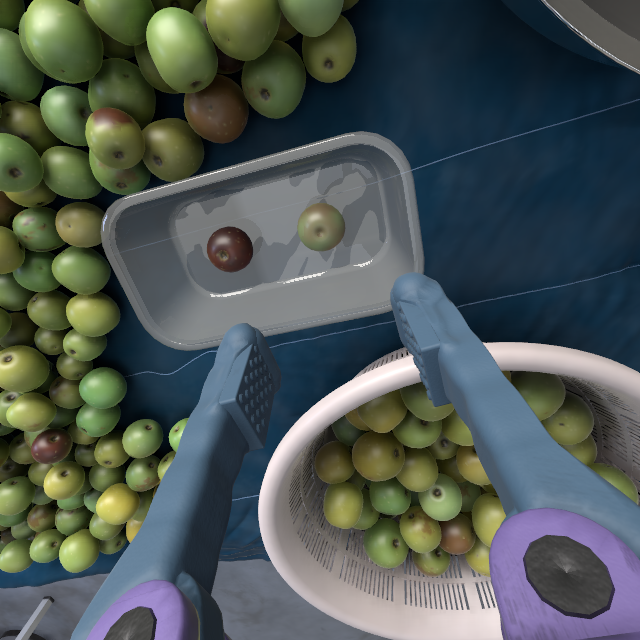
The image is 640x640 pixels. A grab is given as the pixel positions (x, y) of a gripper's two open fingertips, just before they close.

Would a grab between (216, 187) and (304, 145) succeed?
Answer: No

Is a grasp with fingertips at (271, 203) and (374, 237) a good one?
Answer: Yes

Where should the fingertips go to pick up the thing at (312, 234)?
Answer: [[284, 210], [361, 234]]

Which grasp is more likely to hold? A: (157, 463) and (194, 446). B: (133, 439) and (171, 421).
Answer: B

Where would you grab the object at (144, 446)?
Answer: [[129, 410], [169, 445]]

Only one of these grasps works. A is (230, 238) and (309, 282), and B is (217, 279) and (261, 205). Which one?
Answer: B

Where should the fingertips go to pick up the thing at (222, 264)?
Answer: [[208, 213], [262, 271]]

